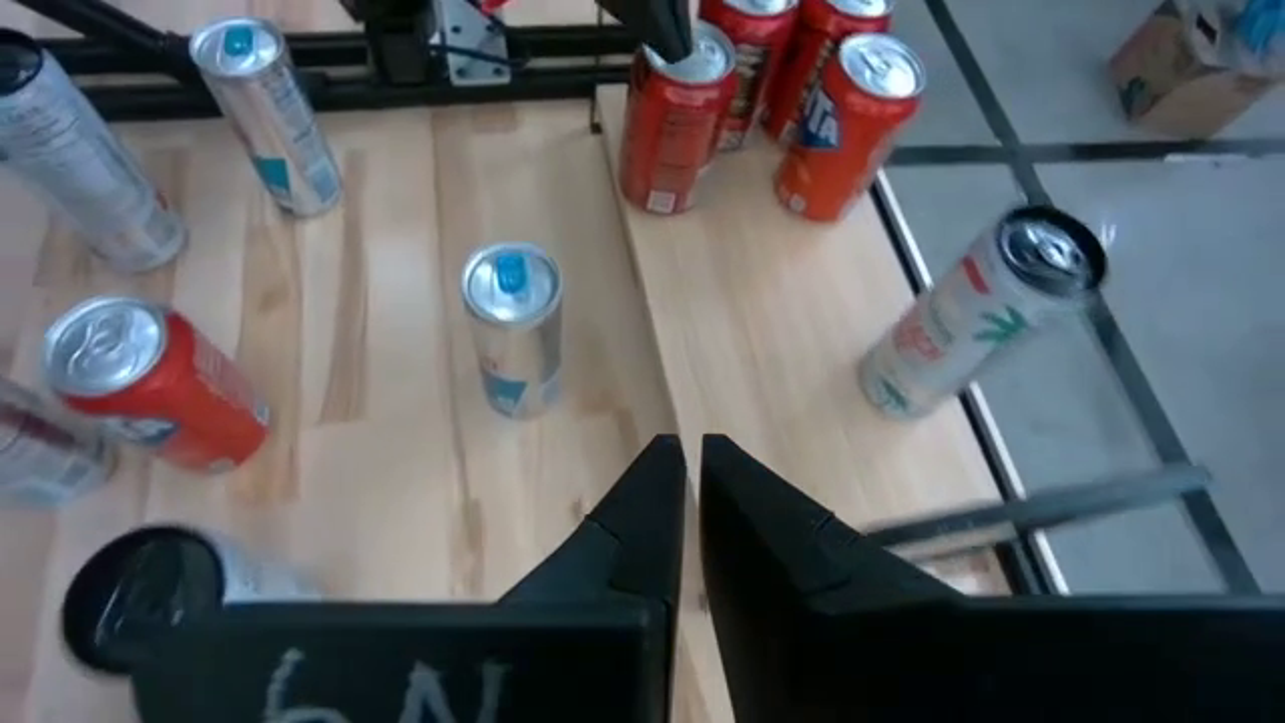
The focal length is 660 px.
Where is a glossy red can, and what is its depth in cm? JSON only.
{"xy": [679, 91], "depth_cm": 38.0}
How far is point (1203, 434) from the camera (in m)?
1.497
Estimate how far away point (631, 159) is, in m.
0.445
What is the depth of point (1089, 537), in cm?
134.8
